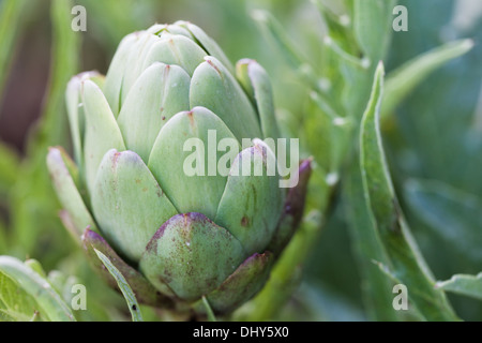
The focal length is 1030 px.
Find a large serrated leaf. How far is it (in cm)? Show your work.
Position in the image: (394, 218)
Edges: (377, 68), (426, 318)
Size in the image = sqrt((426 - 377)^2 + (318 - 68)^2) = 255 px
Real size: about 9.3 cm
Depth = focal length * real size / size in the image = 1030 * 9.3 / 255 = 37.6 cm
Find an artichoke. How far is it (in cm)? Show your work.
Position in the image: (154, 180)
Edges: (135, 32), (216, 311)
Size in the image = sqrt((216 - 135)^2 + (311 - 32)^2) = 291 px
Real size: about 9.6 cm
Depth = focal length * real size / size in the image = 1030 * 9.6 / 291 = 34.0 cm
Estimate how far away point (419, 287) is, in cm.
37.6
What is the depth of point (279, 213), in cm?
35.5
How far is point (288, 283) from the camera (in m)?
0.412
